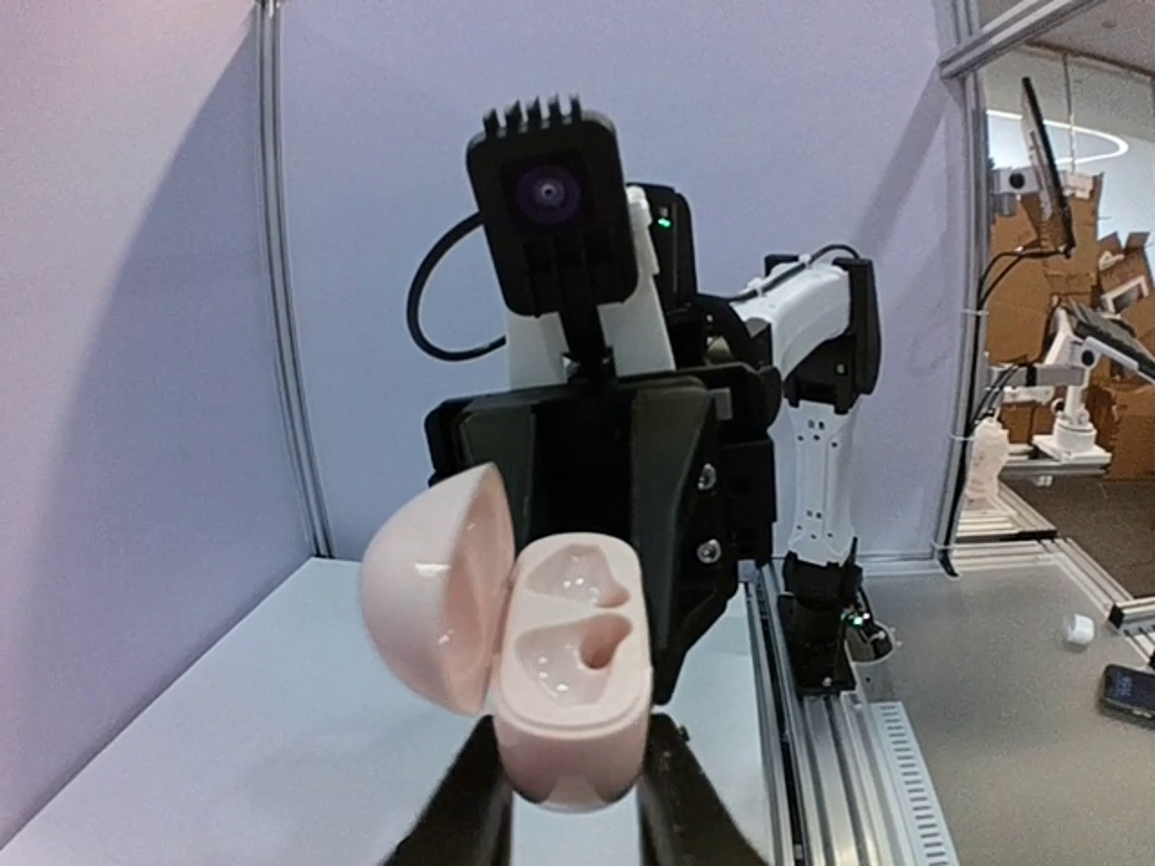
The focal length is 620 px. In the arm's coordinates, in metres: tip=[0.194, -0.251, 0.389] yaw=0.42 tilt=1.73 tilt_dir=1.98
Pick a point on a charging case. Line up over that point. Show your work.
Charging case: pixel (538, 635)
Where the gripper would land: (574, 742)
Error right in the image ≈ -0.003 m
Error up in the image ≈ -0.007 m, ignoring height (the point only appears above the landing spot because of the viewpoint)
Image right, in the arm's axes = (cos(yaw), sin(yaw)) = (cos(0.42), sin(0.42)) = (0.913, 0.408)
Image up, in the arm's axes = (-sin(yaw), cos(yaw)) = (-0.408, 0.913)
Move = error right × image right + error up × image up = -0.003 × (0.913, 0.408) + (-0.007) × (-0.408, 0.913) = (0.000, -0.008) m
New position = tip + move = (0.194, -0.251) + (0.000, -0.008) = (0.194, -0.259) m
Length of the move = √(0.000² + (-0.008)²) = 0.008 m
Lined up before moving (within 0.02 m)? 0.008 < 0.02, so yes
